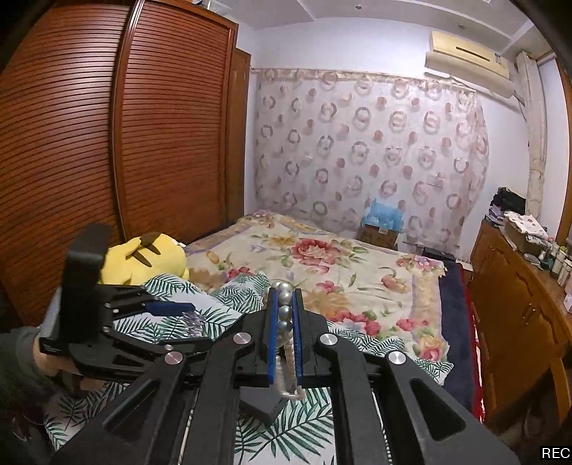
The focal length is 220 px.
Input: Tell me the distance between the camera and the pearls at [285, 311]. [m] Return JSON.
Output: {"value_m": 0.11}
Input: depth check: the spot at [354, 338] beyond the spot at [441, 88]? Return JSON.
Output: {"value": false}
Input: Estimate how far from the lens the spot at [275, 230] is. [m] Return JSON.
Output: {"value_m": 1.40}
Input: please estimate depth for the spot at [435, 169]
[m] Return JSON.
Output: {"value_m": 1.50}
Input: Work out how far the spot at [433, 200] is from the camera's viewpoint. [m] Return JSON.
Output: {"value_m": 1.61}
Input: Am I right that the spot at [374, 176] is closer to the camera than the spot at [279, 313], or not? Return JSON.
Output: {"value": false}
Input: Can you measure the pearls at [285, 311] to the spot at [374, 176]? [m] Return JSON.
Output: {"value_m": 1.99}
